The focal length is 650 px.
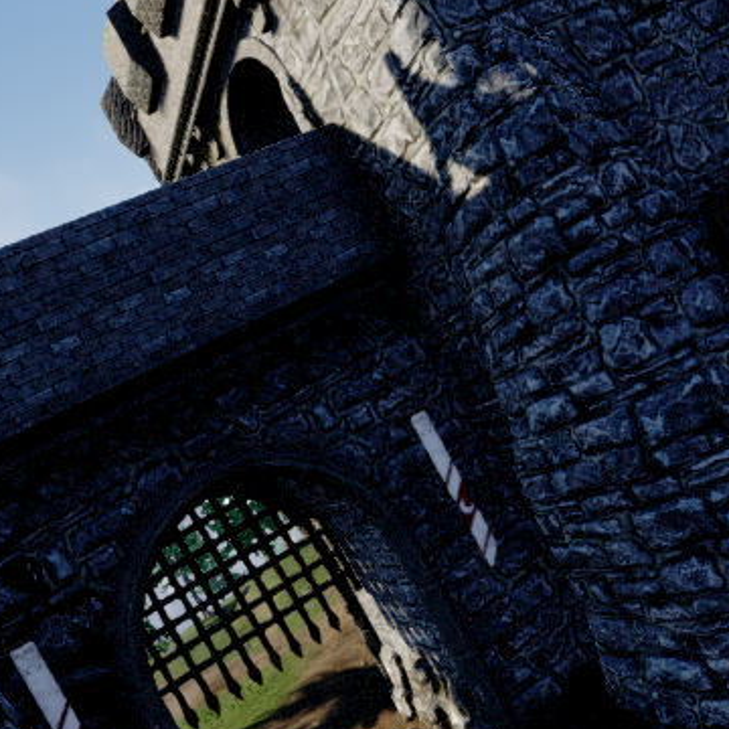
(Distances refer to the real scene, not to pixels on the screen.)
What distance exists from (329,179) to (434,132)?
2172mm

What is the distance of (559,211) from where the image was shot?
947 centimetres

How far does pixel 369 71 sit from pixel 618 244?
15.5ft

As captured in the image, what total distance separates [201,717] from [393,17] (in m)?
23.1

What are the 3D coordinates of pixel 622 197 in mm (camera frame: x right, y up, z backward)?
(3329, 2098, -9602)

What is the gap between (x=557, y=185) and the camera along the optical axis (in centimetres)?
952

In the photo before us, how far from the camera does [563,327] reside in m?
9.52

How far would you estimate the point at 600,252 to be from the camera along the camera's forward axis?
936 cm

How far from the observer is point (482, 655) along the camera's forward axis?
11.2 metres

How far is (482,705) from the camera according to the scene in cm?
1085

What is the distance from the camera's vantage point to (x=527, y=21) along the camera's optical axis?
10612mm

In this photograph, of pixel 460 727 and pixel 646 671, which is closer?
pixel 646 671

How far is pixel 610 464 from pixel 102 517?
7.33 meters

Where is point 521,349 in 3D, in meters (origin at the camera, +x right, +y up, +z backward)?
(2.26, 0.14, -10.16)

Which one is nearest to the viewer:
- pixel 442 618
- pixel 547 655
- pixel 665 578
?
pixel 665 578

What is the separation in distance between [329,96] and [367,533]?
7843 mm

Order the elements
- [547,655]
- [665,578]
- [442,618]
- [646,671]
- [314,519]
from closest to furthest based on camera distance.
[665,578]
[646,671]
[442,618]
[547,655]
[314,519]

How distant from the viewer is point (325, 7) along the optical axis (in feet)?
37.1

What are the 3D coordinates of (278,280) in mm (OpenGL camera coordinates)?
(-1478, 1321, -10971)

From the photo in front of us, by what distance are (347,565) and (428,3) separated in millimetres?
9978

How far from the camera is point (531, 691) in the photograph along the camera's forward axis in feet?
37.4

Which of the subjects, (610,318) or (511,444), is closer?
(610,318)

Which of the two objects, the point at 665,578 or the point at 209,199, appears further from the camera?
the point at 209,199
